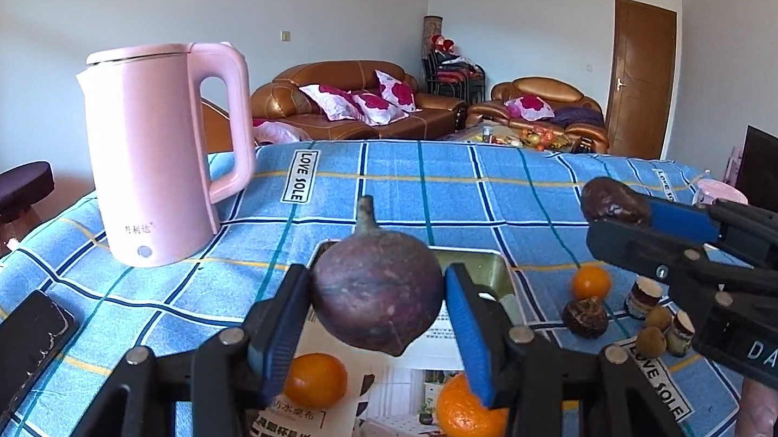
the stemmed fruit @ (x=377, y=299) width:
4.6 cm
deeper object, the tin @ (x=501, y=266) vs the oranges @ (x=314, y=381):
the tin
depth of the stemmed fruit @ (x=377, y=299):
9.9 cm
